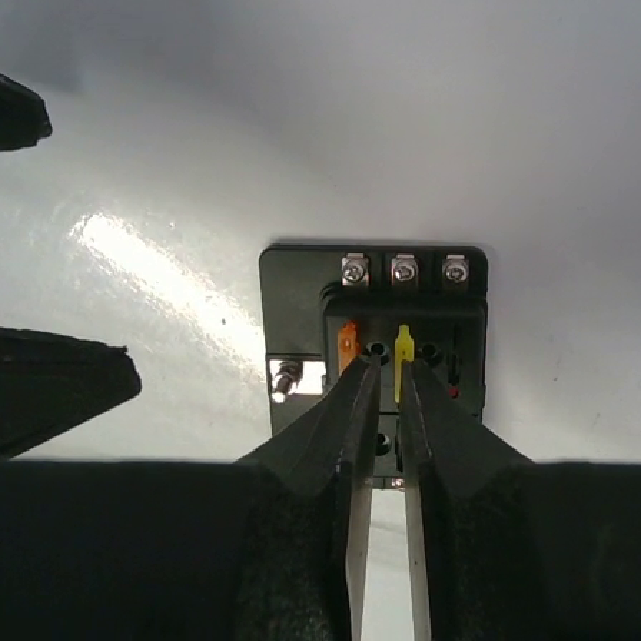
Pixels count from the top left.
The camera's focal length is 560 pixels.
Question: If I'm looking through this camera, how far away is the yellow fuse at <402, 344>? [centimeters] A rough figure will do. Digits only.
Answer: 16

